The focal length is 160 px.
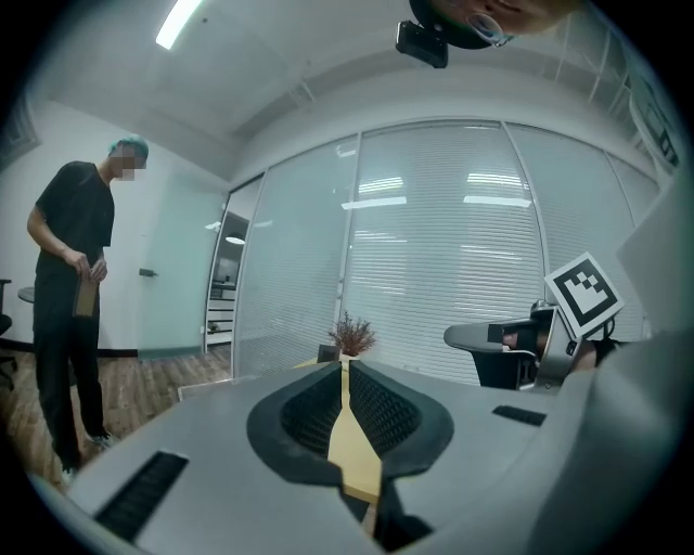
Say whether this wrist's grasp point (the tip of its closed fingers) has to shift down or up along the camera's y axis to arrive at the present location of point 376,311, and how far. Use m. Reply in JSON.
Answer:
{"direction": "down", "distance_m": 0.119}

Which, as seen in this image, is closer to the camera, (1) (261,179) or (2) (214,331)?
(1) (261,179)

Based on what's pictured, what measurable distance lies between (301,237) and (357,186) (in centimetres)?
51.9

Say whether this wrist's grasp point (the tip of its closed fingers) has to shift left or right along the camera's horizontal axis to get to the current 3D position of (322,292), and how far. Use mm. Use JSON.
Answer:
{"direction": "left", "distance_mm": 159}

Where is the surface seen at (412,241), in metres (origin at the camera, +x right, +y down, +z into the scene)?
(0.333, -0.189, 0.788)

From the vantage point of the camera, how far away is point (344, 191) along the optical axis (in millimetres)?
1029

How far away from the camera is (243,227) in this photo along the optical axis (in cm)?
230.6

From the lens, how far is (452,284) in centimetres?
68.3

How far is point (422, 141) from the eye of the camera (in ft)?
2.69

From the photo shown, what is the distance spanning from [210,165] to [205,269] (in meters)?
1.52

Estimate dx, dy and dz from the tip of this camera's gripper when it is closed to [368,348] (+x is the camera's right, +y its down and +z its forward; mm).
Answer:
(92, 281, 629)

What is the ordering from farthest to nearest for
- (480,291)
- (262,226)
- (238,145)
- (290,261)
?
(238,145) → (262,226) → (290,261) → (480,291)

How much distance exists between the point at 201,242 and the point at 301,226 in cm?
175.1

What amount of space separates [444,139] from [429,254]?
79.1 centimetres

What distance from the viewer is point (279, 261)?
3.974ft

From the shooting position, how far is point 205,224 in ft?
5.83

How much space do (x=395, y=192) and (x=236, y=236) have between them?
241.6cm

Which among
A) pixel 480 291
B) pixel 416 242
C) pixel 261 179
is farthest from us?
pixel 261 179

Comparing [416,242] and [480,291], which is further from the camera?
[416,242]

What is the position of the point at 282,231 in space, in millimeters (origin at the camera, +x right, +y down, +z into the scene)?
(-520, -379, 1244)

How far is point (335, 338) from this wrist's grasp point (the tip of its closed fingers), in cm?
69.1

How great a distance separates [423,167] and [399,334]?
94.9 cm

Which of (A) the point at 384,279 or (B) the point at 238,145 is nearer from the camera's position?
(A) the point at 384,279

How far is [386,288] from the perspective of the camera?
81.9 cm

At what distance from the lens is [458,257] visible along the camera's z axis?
68.5 cm

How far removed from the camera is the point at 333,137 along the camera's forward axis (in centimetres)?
110.8

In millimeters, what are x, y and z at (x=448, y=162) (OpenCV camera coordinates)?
(586, -675, 741)
